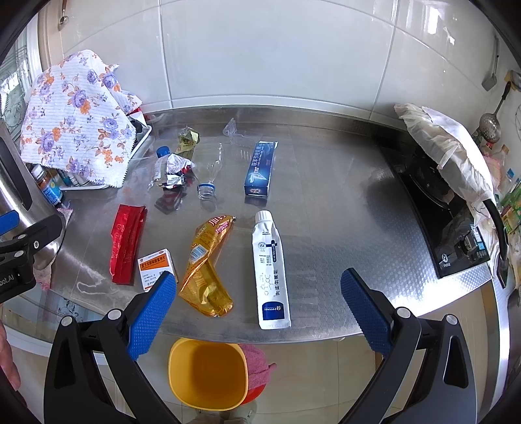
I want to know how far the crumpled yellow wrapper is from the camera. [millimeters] 255 mm
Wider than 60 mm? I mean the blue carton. nope
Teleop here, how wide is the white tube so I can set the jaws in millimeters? 40 mm
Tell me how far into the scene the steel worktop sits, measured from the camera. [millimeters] 347 mm
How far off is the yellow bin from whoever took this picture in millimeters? 505 mm
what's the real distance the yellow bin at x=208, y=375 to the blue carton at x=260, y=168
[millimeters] 674 mm
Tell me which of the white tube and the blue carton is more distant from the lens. the blue carton
